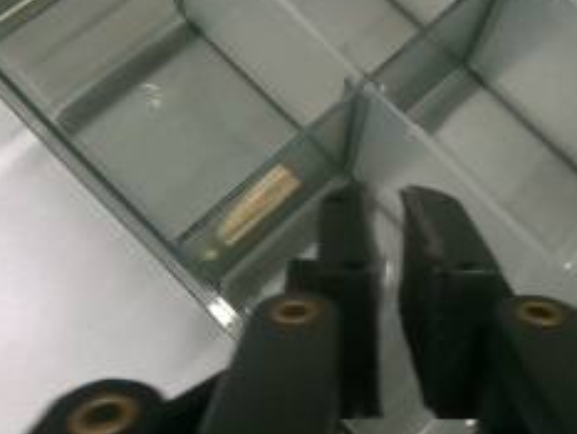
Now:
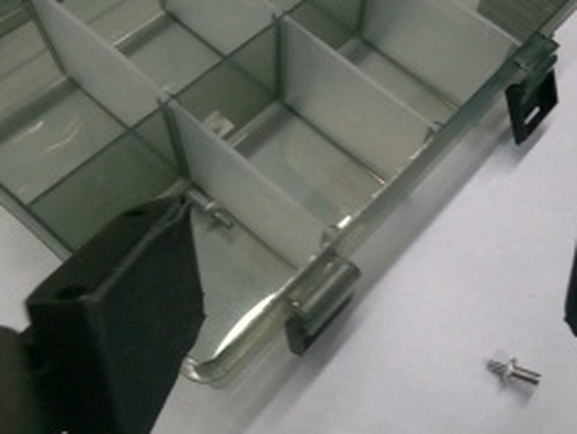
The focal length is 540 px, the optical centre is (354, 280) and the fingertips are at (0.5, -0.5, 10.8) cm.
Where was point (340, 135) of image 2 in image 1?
[542, 118]
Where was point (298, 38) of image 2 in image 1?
out of view
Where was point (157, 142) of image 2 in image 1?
[325, 134]
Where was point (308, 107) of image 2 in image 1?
[504, 76]
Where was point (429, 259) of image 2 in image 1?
out of view
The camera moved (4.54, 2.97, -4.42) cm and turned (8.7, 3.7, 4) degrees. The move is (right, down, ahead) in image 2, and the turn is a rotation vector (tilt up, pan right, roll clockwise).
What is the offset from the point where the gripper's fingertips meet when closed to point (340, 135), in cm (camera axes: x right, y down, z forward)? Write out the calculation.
Same point in image 1: (542, 118)
Lens distortion: small
With the camera's turn undone = (542, 118) rotated by (-8.7, -3.7, -4) degrees = (490, 196)
Shift in x = 490 - 340 = 150 px
Pixels from centre = 490 - 354 = 136 px
Depth = (focal length * move right - pixels from centre * move ahead) / shift = (540 * 4.54 - 136 * (-4.42)) / 150 = (2451.6 - (-601.12)) / 150 = 3052.72 / 150 = 20.4 cm
Right of the camera = (x - centre x) * depth / focal length = (340 - 354) * 20.4 / 540 = -0.5 cm
Down from the camera = (y - centre y) * depth / focal length = (135 - 280) * 20.4 / 540 = -5.5 cm
From the fingertips = (right, down, depth) - fingertips = (-0.5, -5.5, 20.4) - (0.5, -0.5, 10.8) = (-1.0, -5.0, 9.6) cm
Would closing now pinch that exact spot? no
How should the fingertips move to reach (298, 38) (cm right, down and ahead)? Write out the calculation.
Same point in image 1: out of view, so can't triangulate
Depth ~ 17.2 cm
Right of the camera = (x - centre x) * depth / focal length = (298 - 354) * 17.2 / 540 = -1.8 cm
Down from the camera = (y - centre y) * depth / focal length = (38 - 280) * 17.2 / 540 = -7.7 cm
From the fingertips = (right, down, depth) - fingertips = (-1.8, -7.7, 17.2) - (0.5, -0.5, 10.8) = (-2.3, -7.2, 6.4) cm
Would closing now pinch that exact spot? no
